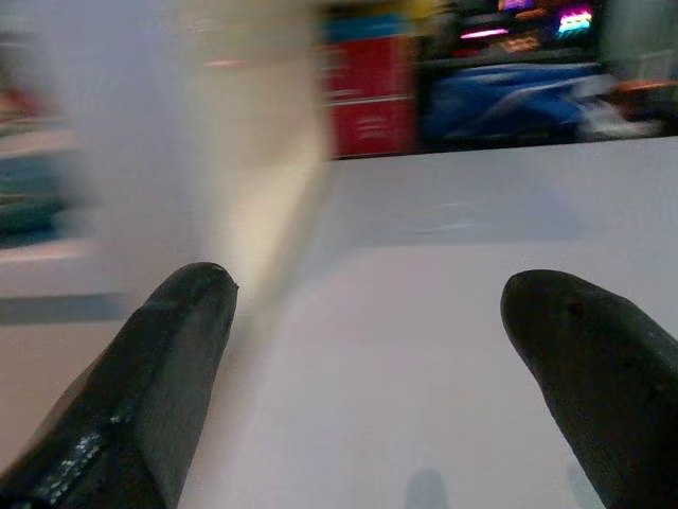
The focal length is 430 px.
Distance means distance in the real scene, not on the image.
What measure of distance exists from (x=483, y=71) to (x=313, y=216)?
55.1 centimetres

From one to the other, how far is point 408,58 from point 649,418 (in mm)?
887

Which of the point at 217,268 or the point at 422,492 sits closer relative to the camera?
the point at 217,268

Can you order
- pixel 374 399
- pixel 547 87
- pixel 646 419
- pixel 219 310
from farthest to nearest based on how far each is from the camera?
1. pixel 547 87
2. pixel 374 399
3. pixel 219 310
4. pixel 646 419

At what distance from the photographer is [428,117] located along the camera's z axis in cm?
89.3

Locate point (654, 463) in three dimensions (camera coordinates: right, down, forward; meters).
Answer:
(0.046, 0.031, 0.063)

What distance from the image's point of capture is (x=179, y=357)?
0.229ft

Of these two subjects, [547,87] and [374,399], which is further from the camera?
[547,87]

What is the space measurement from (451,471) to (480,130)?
798mm

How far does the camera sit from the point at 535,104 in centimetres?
85.4

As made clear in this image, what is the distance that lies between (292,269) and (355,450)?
21.3 cm

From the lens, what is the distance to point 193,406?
3.01 inches

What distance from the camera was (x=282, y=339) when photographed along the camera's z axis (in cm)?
31.7

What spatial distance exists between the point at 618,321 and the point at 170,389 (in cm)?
7.4

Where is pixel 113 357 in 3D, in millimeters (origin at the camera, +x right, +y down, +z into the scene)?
(-34, 16, 64)

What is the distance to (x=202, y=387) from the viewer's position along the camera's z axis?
82mm

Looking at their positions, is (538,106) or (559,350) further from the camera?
(538,106)

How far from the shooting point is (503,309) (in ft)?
0.342

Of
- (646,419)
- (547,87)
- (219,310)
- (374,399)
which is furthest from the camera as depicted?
(547,87)

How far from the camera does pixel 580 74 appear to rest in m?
0.856

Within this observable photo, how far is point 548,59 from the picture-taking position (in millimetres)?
865

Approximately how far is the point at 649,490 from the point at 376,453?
0.172 m

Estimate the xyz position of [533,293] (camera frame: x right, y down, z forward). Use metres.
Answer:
(0.041, 0.009, 0.091)
